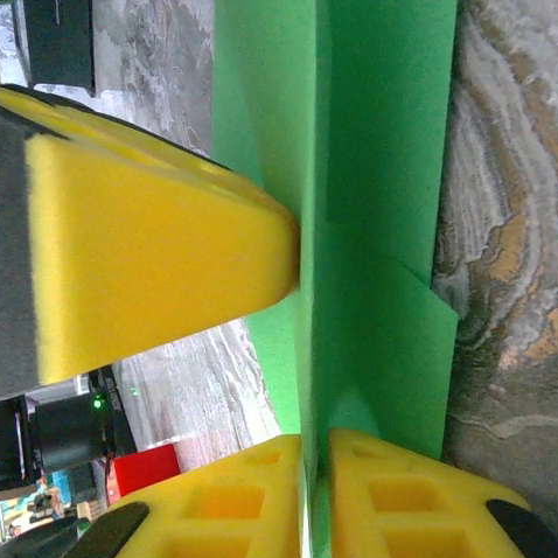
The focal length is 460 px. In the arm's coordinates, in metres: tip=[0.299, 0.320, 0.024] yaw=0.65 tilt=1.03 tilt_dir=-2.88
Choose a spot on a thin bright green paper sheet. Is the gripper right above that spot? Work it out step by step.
Thin bright green paper sheet: pixel (329, 110)
Where the gripper would land: (319, 453)
Gap right in the picture ~ -0.005 m (measured parallel to the ground, though from here the point appears right of the landing spot)
Gap up in the picture ~ 0.070 m
Picture right, in the arm's axes = (cos(yaw), sin(yaw)) = (cos(0.65), sin(0.65)) = (0.796, 0.605)
Picture up, in the arm's axes = (-sin(yaw), cos(yaw)) = (-0.605, 0.796)
Move = gap right * picture right + gap up * picture up = -0.005 * (0.796, 0.605) + 0.070 * (-0.605, 0.796) = (-0.046, 0.053) m
New position = tip + move = (0.299, 0.320) + (-0.046, 0.053) = (0.253, 0.373) m
Length of the move = sqrt((-0.046)**2 + 0.053**2) = 0.070 m
Lined up (within 0.02 m)? 0.070 >= 0.02, so no
